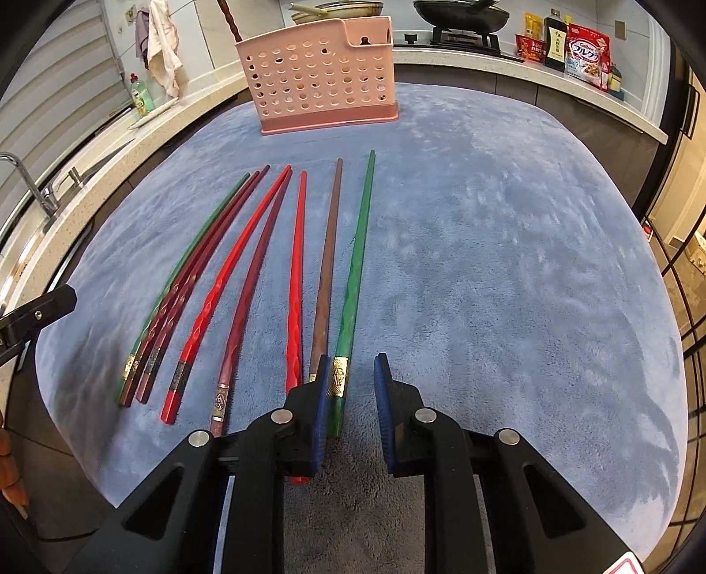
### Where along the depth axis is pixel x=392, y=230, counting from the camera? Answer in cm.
18 cm

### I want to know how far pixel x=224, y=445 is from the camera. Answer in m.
0.06 m

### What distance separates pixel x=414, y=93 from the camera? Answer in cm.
36 cm

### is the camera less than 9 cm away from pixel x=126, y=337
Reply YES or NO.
NO

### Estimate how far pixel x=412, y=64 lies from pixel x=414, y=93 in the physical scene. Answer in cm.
28 cm

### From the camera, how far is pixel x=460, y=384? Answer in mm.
120 mm

